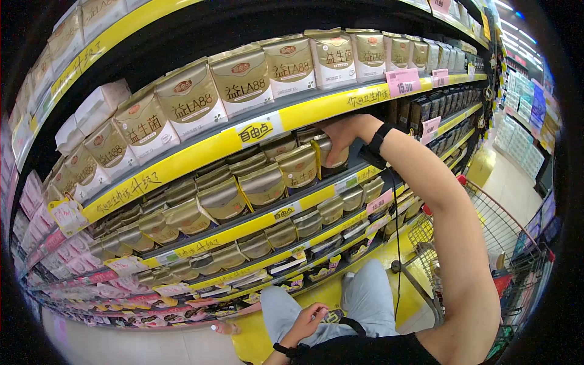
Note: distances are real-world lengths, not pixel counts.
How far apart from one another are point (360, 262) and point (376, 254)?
0.237m

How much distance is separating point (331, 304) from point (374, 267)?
53.8 cm

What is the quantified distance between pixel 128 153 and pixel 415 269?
1.407 meters

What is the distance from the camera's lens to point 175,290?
541mm

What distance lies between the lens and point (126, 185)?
0.254 m

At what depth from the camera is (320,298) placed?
39.94 inches

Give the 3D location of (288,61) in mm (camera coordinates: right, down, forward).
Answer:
(11, -197, 282)

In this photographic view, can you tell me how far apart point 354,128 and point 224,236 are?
0.403 metres

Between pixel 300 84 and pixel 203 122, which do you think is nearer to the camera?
pixel 203 122

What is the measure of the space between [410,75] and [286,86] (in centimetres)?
33.7

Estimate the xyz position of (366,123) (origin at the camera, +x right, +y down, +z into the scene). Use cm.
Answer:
(17.5, -10.5, 34.7)

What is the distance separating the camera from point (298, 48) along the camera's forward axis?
0.272 meters

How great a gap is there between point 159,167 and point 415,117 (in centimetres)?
76.1

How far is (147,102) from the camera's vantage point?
0.218m

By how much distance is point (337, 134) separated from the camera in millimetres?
405

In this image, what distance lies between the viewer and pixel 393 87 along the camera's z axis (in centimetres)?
34.4

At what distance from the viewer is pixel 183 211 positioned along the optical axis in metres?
0.347

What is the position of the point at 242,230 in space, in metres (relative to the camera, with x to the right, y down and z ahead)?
(-0.100, 0.142, 0.454)

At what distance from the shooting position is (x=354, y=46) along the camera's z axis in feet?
0.961
